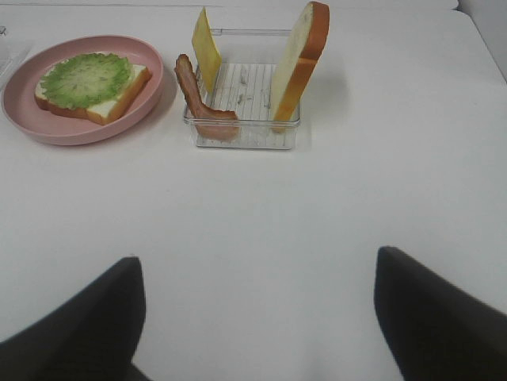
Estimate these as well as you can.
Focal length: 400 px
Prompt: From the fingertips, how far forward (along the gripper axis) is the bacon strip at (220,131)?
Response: 34.1 centimetres.

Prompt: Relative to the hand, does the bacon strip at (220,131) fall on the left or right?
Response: Left.

